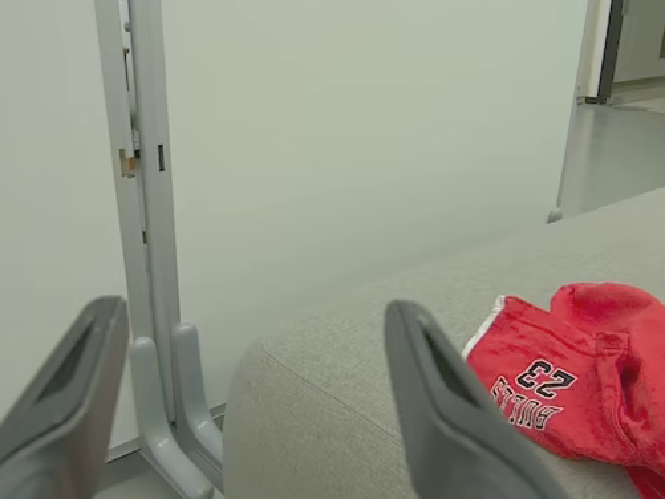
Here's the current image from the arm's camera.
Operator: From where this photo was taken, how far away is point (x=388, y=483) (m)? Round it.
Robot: 0.52m
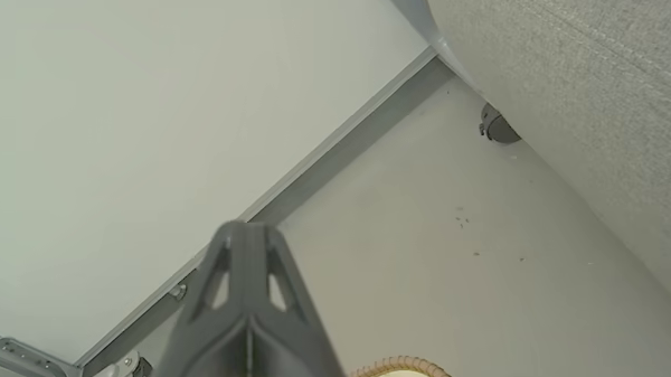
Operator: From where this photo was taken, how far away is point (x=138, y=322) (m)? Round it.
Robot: 1.08m
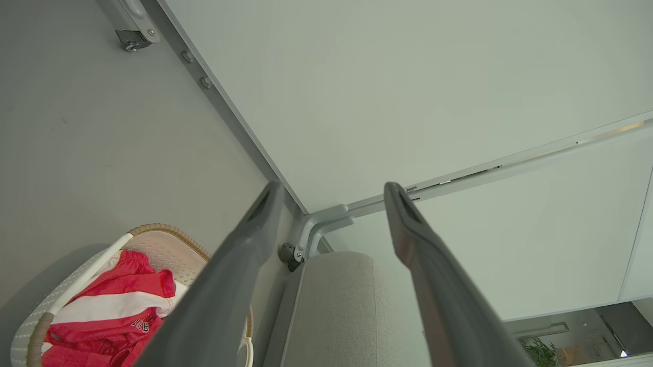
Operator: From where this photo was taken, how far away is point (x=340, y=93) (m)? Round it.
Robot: 0.71m
